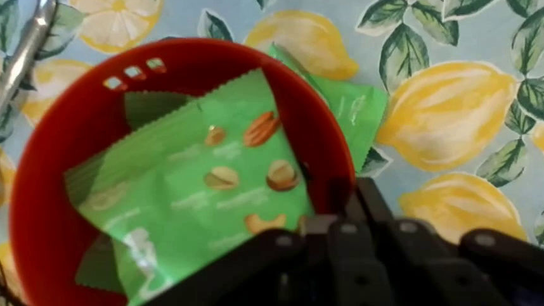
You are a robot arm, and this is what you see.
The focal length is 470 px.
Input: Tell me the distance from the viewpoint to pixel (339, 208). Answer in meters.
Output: 0.148 m
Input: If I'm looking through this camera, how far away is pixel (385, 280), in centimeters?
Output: 9.7 cm
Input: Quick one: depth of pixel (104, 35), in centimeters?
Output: 35.5 cm
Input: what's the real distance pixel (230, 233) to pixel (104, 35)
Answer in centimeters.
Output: 26.4 cm
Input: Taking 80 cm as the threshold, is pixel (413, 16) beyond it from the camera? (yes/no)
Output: No
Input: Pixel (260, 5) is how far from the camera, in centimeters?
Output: 33.3 cm
